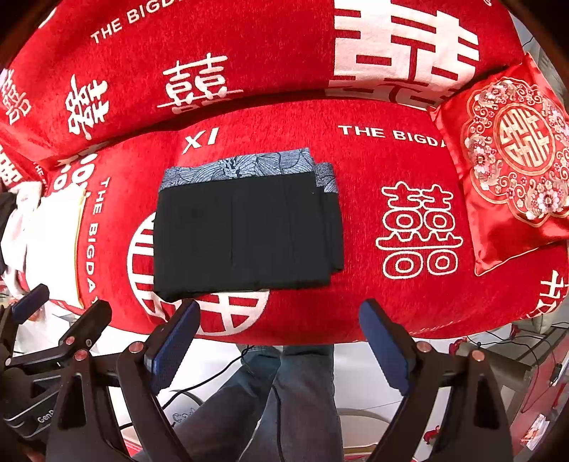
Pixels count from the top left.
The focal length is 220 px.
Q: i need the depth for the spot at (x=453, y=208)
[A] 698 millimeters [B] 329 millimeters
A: [B] 329 millimeters
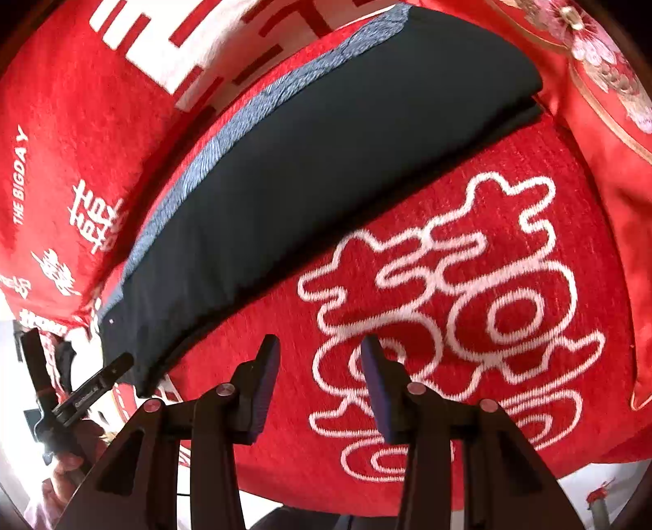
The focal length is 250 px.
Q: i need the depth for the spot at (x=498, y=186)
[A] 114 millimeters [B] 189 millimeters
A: [A] 114 millimeters
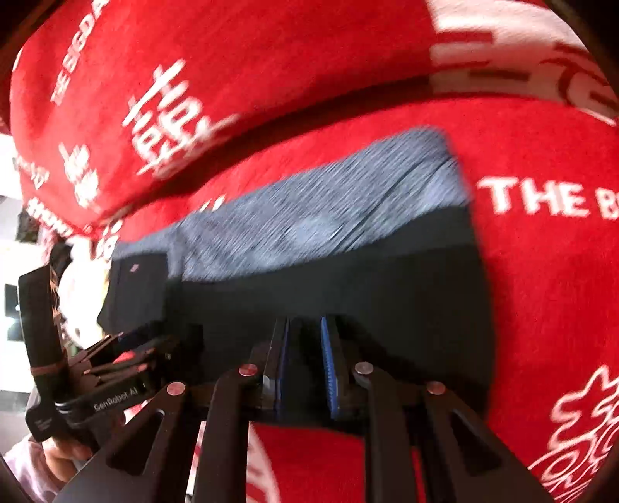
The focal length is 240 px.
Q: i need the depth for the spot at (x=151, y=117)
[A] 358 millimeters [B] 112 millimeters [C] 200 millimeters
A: [C] 200 millimeters
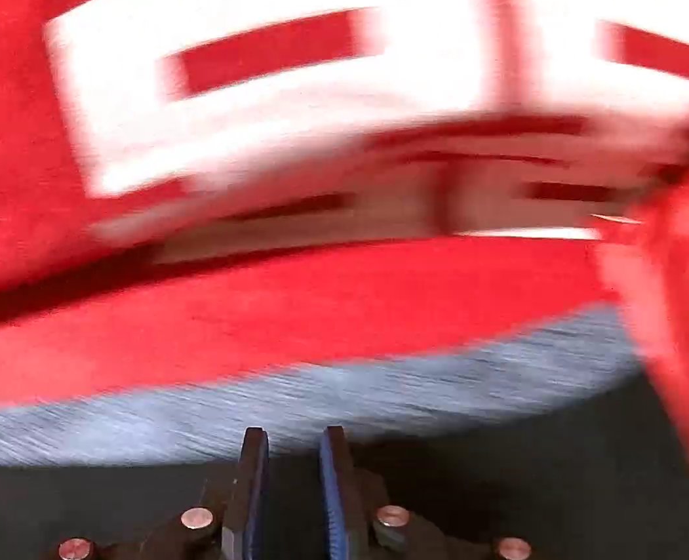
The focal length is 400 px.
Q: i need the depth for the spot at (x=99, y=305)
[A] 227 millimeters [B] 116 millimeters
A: [A] 227 millimeters
